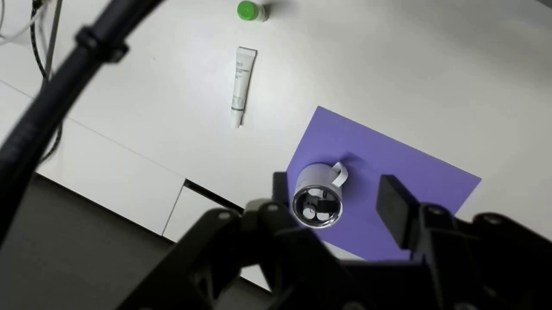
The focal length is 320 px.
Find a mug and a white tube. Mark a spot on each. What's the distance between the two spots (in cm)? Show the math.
Mug: pixel (312, 175), depth ≈ 55.4 cm
White tube: pixel (243, 82), depth ≈ 55.9 cm
Difference across the image ≈ 20.5 cm
Depth difference = 55.9 − 55.4 = 0.5 cm
Total distance = √(difference across the image² + depth difference²) = √(20.5² + 0.5²) = 20.5 cm
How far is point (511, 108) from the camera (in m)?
0.517
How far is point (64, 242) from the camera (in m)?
0.656
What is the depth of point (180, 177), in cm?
67.0
